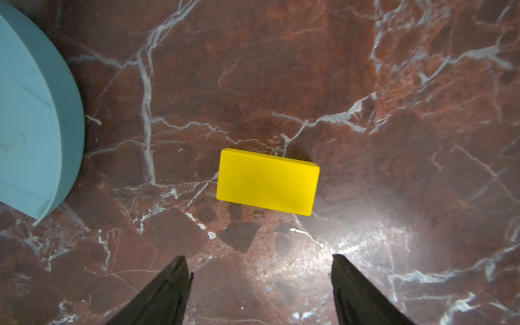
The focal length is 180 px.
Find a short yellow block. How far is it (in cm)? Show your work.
Location: (262, 181)
Opposite edges: (218, 173), (315, 190)
Size in the image = √((315 − 218)² + (190 − 173)²) = 98 px
Actual size ≈ 6.0 cm
Distance from the camera = focal length × actual size ÷ size in the image = 180 × 6.0 ÷ 98 = 11.0 cm
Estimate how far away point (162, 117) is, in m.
0.124
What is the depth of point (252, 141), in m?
0.123
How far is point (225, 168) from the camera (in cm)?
11.1
